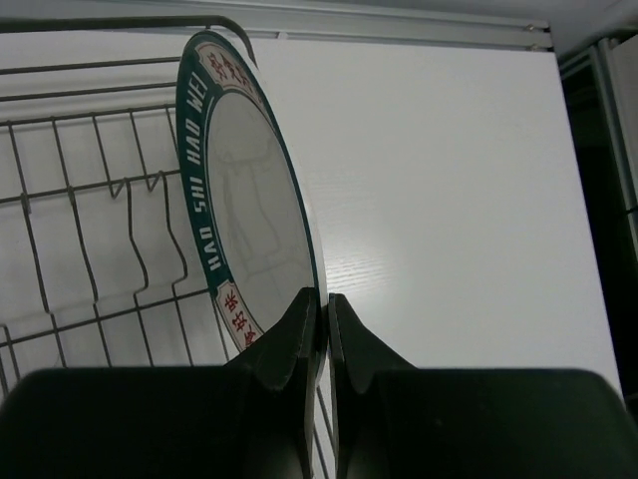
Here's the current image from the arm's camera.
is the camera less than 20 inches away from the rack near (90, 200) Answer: yes
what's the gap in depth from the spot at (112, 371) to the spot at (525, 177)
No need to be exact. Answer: 19 inches
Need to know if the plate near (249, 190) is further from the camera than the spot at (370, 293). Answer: no
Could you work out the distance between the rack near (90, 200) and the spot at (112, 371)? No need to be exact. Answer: 14 inches
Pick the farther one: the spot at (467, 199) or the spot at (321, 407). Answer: the spot at (467, 199)
